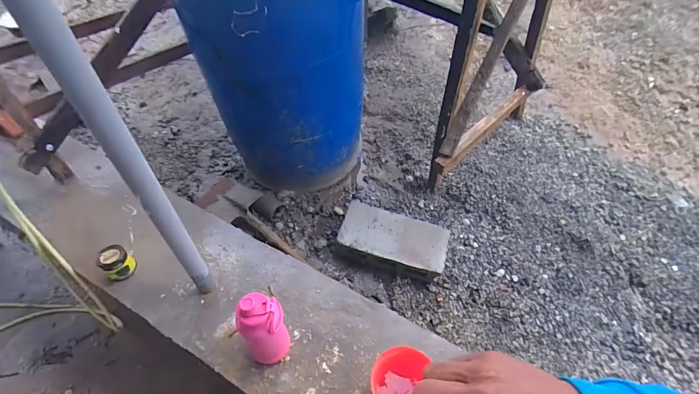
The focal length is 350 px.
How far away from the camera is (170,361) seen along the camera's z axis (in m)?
1.248

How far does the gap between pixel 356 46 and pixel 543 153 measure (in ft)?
3.334

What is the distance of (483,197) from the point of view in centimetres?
147.3

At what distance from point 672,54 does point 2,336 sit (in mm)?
3654

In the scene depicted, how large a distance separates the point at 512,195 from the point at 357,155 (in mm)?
691

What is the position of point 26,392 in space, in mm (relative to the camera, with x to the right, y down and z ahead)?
(-1146, 693, 1239)

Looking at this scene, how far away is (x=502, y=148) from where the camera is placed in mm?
1619

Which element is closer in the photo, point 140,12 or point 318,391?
point 318,391

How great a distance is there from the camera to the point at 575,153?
5.411 ft

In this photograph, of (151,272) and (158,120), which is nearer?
(151,272)

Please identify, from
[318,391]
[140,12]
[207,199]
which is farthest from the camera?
[207,199]

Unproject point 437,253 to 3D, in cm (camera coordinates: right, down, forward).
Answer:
(32.5, 20.8, 129.1)

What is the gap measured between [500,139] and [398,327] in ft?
3.701

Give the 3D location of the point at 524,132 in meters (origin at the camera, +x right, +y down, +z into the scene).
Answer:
(0.854, -0.312, 1.700)

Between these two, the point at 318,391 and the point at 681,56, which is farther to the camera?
the point at 681,56

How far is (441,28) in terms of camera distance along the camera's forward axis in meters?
2.182

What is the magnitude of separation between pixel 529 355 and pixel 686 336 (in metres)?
0.594

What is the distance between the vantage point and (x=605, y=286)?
1361mm

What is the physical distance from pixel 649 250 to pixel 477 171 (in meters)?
0.732

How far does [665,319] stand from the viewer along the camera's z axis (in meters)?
1.281

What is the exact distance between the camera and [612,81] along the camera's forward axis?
2016 mm

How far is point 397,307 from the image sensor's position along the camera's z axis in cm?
125.8

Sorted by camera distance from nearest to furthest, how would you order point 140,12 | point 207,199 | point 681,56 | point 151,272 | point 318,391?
point 318,391
point 151,272
point 140,12
point 207,199
point 681,56
